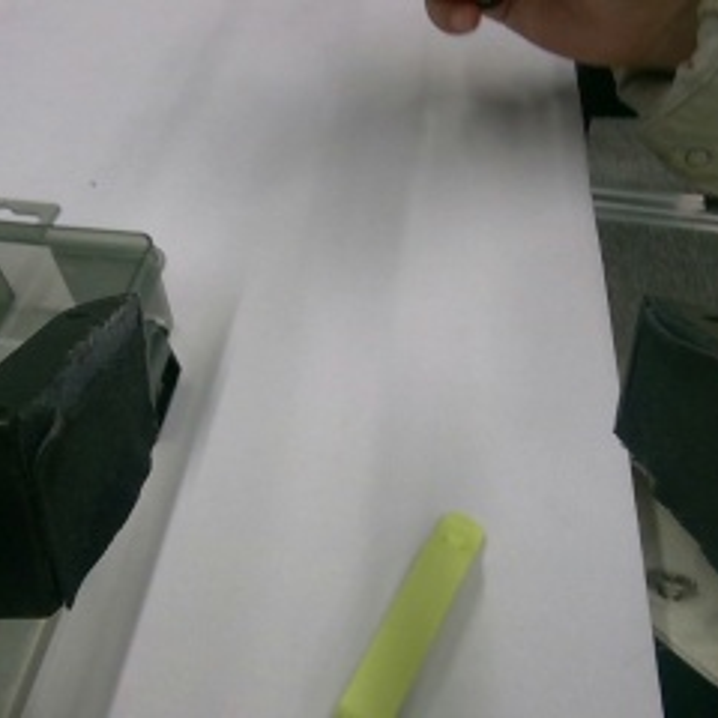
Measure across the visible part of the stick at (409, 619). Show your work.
Physical size ≈ 1.3 cm
Edge pixels: (389, 609), (437, 634)
Size in pixels = sqrt((437 - 389)^2 + (634 - 609)^2) = 54 px
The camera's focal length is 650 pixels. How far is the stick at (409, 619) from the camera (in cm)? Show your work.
Distance = focal length * physical size / size in pixels = 650 * 1.3 / 54 = 15.6 cm
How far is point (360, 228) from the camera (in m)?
0.270
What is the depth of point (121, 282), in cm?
22.0
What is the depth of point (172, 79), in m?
0.345
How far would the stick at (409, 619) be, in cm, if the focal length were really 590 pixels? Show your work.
Distance = focal length * physical size / size in pixels = 590 * 1.3 / 54 = 14.2 cm
